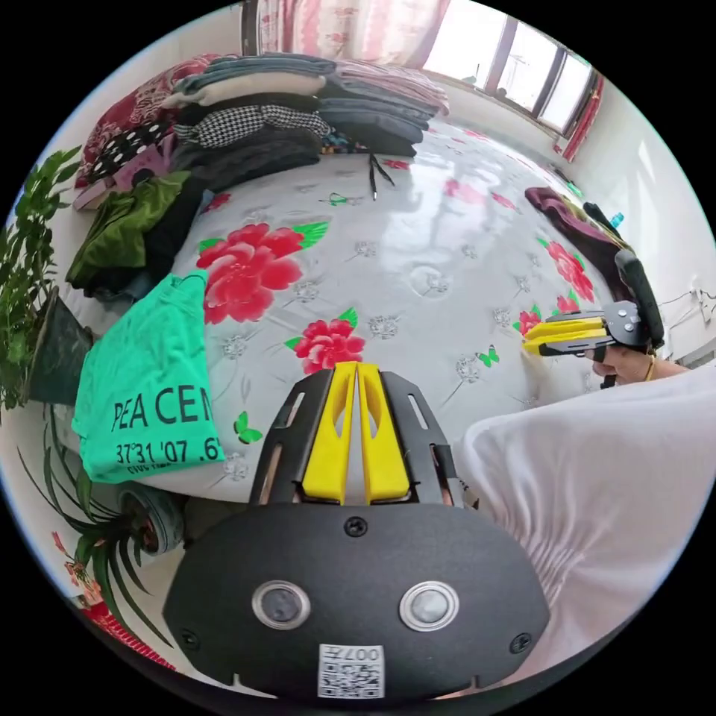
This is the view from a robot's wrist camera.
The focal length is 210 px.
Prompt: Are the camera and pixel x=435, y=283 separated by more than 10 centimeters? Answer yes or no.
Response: yes

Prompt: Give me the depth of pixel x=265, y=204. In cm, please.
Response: 34.1 centimeters

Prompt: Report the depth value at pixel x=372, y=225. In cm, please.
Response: 33.2 centimeters

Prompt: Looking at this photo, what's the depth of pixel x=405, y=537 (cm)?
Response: 4.3 centimeters

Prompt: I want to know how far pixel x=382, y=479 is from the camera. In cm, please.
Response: 6.4 centimeters

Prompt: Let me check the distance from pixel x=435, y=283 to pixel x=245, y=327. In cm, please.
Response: 27.9 centimeters

